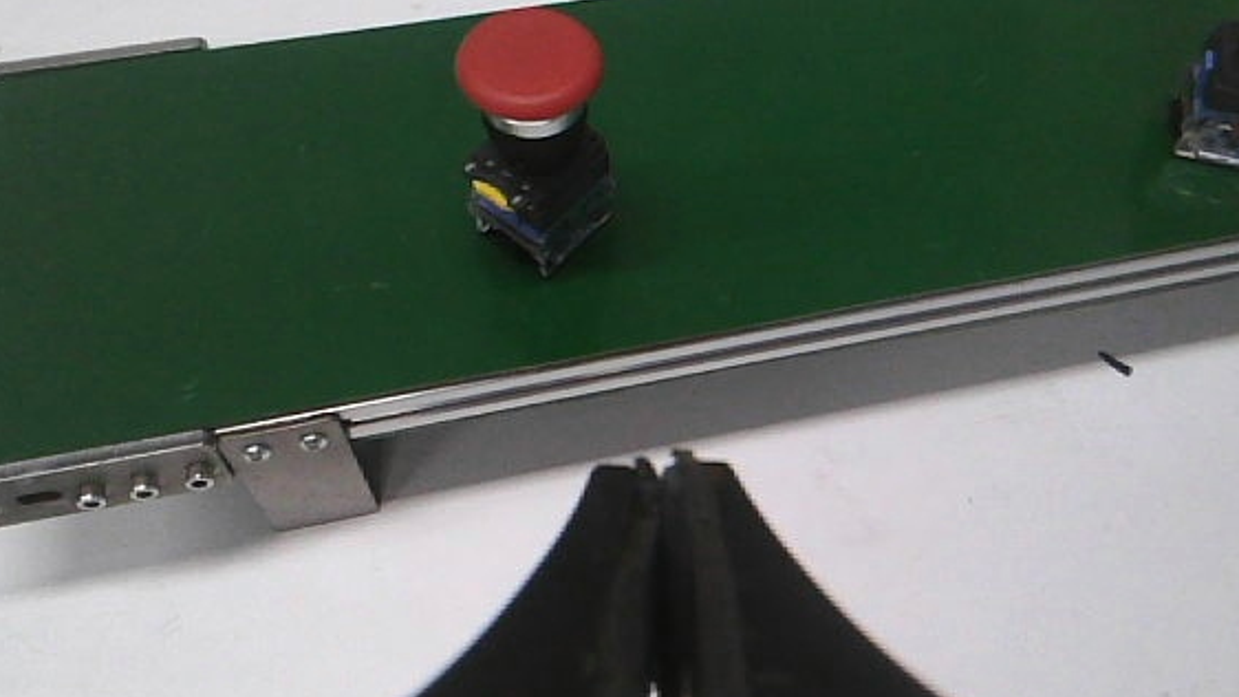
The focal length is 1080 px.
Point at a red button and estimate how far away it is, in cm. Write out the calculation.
Pixel: (532, 60)
Edge pixels: (457, 65), (602, 65)
Apparent size = 602 - 457 = 145 px
Actual size ~ 3.7 cm
Depth = focal length * actual size / apparent size = 1080 * 3.7 / 145 = 27.6 cm
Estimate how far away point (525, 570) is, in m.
0.35
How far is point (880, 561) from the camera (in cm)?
35.6
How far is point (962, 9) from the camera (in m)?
0.40
